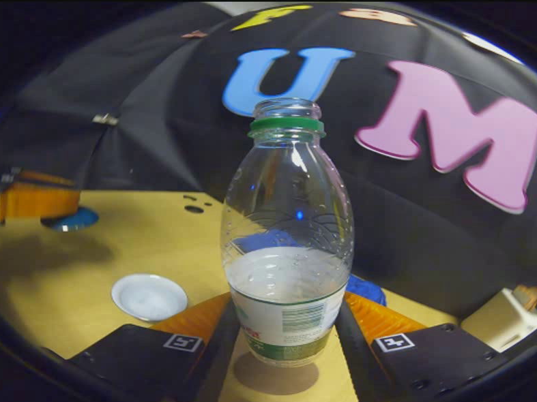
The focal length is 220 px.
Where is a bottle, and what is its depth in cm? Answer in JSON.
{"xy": [288, 214], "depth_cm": 8.5}
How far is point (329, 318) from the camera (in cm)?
10.2
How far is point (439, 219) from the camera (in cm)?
36.1
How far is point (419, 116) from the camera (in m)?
0.327
